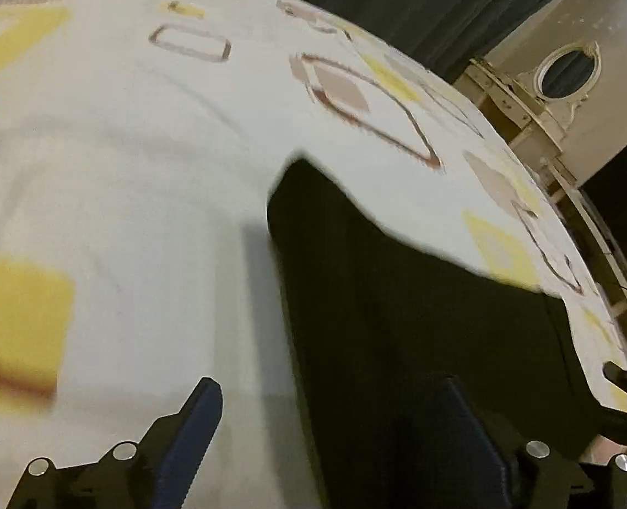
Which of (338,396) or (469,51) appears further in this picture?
(469,51)

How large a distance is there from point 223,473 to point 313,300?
9.6cm

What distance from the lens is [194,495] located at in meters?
0.106

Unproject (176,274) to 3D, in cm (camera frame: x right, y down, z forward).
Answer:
(-7.3, 0.9, 16.9)

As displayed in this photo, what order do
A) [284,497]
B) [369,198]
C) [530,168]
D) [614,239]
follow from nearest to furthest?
[284,497] → [369,198] → [614,239] → [530,168]

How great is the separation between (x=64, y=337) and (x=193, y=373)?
0.214 feet

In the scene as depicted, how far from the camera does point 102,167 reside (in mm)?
184

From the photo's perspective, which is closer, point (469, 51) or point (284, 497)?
point (284, 497)

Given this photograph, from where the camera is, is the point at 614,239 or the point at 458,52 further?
the point at 458,52

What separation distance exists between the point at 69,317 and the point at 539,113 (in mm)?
3020

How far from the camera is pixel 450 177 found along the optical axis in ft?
1.606

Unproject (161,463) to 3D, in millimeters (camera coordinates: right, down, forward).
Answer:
(-38, 49, 64)

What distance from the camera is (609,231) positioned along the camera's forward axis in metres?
1.439

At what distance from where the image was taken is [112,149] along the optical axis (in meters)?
0.197

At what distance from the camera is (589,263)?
4.859ft

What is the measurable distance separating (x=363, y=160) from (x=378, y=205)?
0.235 feet

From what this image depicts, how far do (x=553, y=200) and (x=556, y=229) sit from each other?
1.304m

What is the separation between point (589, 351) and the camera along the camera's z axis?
1.449 feet

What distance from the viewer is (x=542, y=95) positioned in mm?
2193

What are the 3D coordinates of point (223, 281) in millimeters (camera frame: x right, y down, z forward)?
(-49, 14, 181)

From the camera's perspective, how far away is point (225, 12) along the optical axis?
513mm

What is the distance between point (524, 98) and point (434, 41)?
937 millimetres

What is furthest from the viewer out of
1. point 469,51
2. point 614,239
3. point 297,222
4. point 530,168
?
point 469,51
